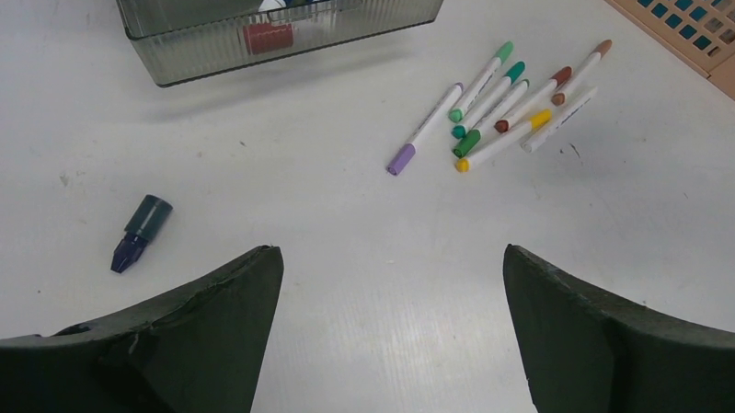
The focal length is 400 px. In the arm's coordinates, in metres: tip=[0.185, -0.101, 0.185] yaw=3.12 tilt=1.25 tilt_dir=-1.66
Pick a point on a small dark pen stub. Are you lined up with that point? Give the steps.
Small dark pen stub: pixel (138, 231)
Spot straight below the gripper: (350, 309)
Gap right in the picture ≈ -0.156 m
Gap up in the picture ≈ 0.049 m
Picture right, in the arm's axes = (cos(yaw), sin(yaw)) = (cos(3.12), sin(3.12)) = (-1.000, 0.022)
Picture up, in the arm's axes = (-sin(yaw), cos(yaw)) = (-0.022, -1.000)
Move = gap right × picture right + gap up × picture up = -0.156 × (-1.000, 0.022) + 0.049 × (-0.022, -1.000) = (0.155, -0.052) m
Goal = tip + move = (0.185, -0.101) + (0.155, -0.052) = (0.340, -0.153) m
Length of the move = √(0.155² + (-0.052)²) = 0.163 m
Lined up (within 0.02 m)? 0.163 ≥ 0.02, so no
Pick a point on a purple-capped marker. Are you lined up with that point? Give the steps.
Purple-capped marker: pixel (426, 128)
Spot straight below the gripper: (350, 309)
Gap right in the picture ≈ 0.062 m
Gap up in the picture ≈ 0.163 m
Picture right, in the arm's axes = (cos(yaw), sin(yaw)) = (cos(3.12), sin(3.12)) = (-1.000, 0.022)
Picture up, in the arm's axes = (-sin(yaw), cos(yaw)) = (-0.022, -1.000)
Move = gap right × picture right + gap up × picture up = 0.062 × (-1.000, 0.022) + 0.163 × (-0.022, -1.000) = (-0.066, -0.162) m
Goal = tip + move = (0.185, -0.101) + (-0.066, -0.162) = (0.119, -0.263) m
Length of the move = √((-0.066)² + (-0.162)²) = 0.175 m
Lined up (within 0.02 m)? 0.175 ≥ 0.02, so no
